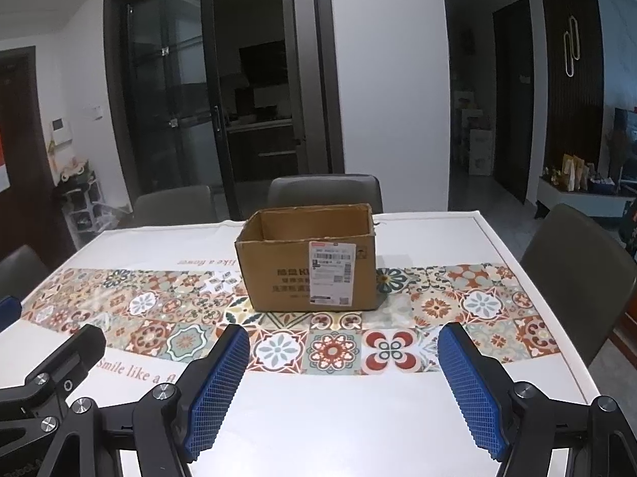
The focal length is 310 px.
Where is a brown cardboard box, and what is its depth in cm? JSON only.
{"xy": [271, 265], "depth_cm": 51.9}
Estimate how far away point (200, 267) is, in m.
0.74
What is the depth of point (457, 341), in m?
0.10
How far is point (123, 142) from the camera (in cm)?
172.0
